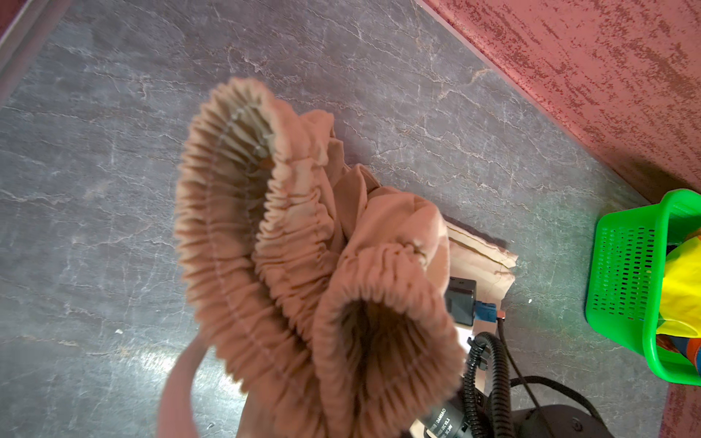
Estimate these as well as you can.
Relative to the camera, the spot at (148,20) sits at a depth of 25 centimetres.
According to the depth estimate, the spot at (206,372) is 25 centimetres from the camera.
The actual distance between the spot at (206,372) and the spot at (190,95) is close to 27 centimetres.
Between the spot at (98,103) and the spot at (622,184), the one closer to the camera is the spot at (98,103).
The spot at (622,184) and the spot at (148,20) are 78 centimetres apart.
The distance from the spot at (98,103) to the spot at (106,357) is 22 centimetres.
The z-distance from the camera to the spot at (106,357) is 23 centimetres.
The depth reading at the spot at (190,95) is 26 centimetres.
